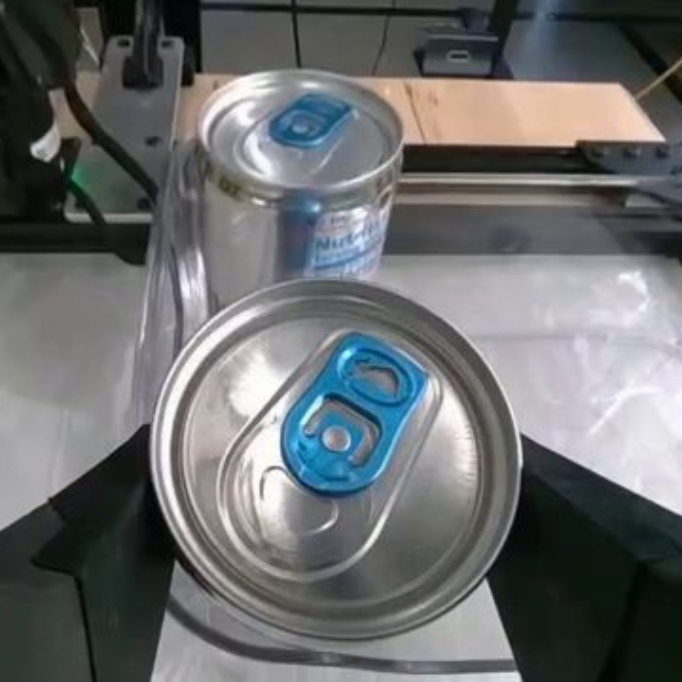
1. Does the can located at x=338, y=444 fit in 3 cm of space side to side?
no
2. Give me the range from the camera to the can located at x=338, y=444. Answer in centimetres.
9.0 cm
